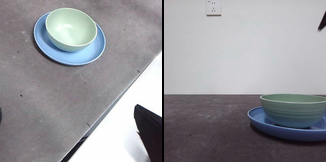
What's the spacing between the jaw tips and the bowl near (71, 29)? In centimeters, please. Format: JSON
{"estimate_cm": 42.7}
Can you tell how far the plate near (91, 54) is from the camera? In centimeters, please. Format: JSON
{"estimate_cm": 49.1}
quick check: the plate near (91, 54) left or right of the tool tip
Format: JSON
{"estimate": "right"}
